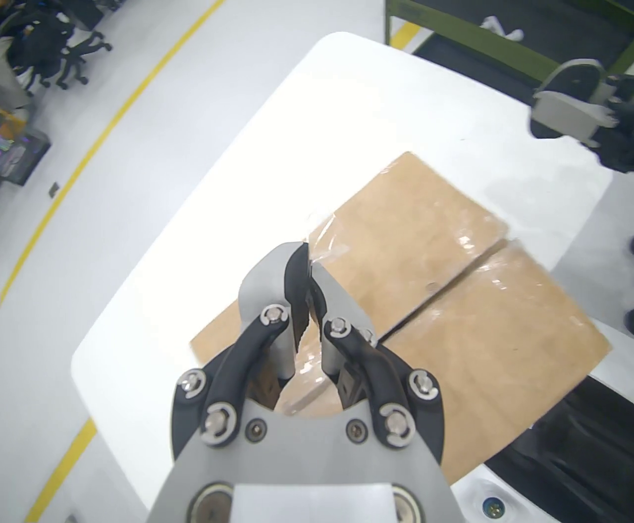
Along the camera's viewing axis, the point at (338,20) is 1.29 metres out.
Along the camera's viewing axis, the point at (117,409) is 0.45 metres out.
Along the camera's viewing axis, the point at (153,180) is 1.38 metres out.
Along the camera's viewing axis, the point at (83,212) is 1.49 metres out.
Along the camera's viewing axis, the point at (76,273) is 1.40 metres out.
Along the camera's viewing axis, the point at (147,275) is 0.49 metres out.
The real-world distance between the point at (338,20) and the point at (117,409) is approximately 1.99 metres.
